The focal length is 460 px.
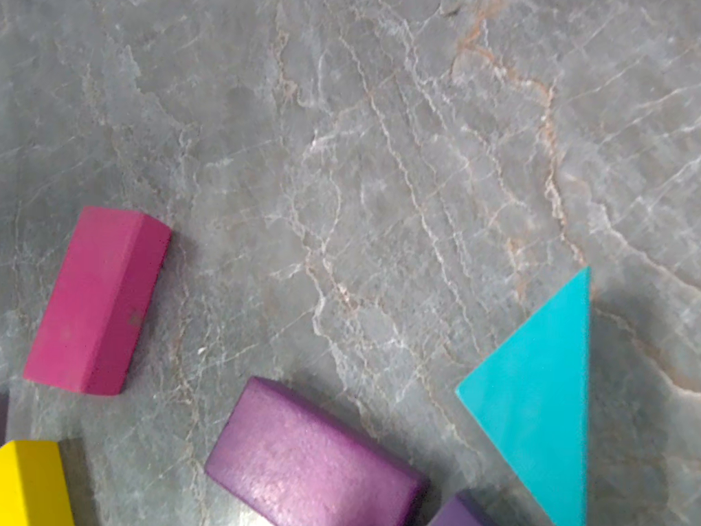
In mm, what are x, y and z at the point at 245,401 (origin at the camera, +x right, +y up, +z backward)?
(-29, -38, -139)

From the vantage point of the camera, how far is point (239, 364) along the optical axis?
162 millimetres

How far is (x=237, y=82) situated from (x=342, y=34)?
47mm

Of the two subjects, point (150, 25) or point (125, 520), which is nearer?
point (125, 520)

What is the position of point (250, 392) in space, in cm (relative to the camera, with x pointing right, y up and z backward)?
(-2.8, -3.5, -14.0)

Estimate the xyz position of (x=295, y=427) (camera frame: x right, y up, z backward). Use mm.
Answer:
(-14, -43, -131)

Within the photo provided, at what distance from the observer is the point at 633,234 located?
122mm

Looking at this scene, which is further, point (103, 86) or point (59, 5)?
point (59, 5)

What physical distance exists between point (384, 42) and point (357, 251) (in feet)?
0.258

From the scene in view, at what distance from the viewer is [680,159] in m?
0.123

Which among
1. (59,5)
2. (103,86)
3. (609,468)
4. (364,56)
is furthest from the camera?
(59,5)

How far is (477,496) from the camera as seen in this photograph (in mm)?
117

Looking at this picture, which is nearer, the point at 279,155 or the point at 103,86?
the point at 279,155

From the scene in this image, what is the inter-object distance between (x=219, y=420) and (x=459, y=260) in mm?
92

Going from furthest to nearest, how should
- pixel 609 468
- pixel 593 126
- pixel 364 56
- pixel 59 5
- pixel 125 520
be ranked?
pixel 59 5
pixel 364 56
pixel 125 520
pixel 593 126
pixel 609 468

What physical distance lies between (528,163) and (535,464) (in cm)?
9.0

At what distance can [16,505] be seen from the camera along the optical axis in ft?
0.529

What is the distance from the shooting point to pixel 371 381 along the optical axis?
0.141m

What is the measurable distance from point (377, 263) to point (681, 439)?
100 millimetres

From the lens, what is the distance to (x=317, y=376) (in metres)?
0.149

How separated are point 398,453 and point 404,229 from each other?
0.066 metres

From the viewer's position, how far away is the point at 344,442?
124 mm

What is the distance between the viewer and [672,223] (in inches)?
4.66
